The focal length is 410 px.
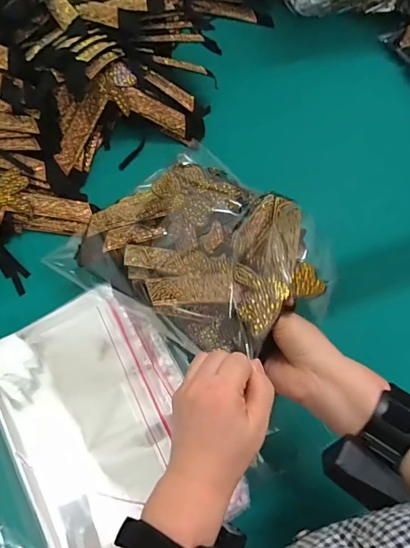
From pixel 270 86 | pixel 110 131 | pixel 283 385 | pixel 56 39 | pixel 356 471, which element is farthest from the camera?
pixel 270 86

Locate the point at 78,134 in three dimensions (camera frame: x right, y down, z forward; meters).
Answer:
(-0.182, -0.200, 0.578)

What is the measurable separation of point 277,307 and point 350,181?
0.594 meters

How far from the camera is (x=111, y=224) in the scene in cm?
52.2

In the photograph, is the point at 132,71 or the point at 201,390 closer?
the point at 201,390

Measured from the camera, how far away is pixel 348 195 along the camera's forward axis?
89.5 cm

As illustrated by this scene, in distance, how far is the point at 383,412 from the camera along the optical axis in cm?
33.3

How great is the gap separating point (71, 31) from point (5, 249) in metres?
0.312

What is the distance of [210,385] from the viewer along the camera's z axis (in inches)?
12.28

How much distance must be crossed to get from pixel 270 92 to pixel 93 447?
0.697 m

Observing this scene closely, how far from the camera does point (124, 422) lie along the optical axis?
1.589 feet

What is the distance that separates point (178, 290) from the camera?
39.9 centimetres

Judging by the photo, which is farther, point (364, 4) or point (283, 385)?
point (364, 4)

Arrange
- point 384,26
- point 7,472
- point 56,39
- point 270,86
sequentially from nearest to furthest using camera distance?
point 7,472, point 56,39, point 384,26, point 270,86

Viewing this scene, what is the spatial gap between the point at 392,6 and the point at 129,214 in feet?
1.824

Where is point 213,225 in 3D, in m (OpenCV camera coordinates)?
(0.010, -0.058, 0.496)

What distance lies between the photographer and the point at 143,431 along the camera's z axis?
47.9cm

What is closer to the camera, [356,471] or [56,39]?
[356,471]

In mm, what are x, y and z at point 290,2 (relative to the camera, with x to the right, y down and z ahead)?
(132, -421, 635)

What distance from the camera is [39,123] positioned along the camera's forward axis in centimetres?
57.6

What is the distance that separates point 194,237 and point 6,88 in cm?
34.8

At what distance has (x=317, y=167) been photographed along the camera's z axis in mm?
869

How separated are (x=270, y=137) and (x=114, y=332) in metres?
0.559
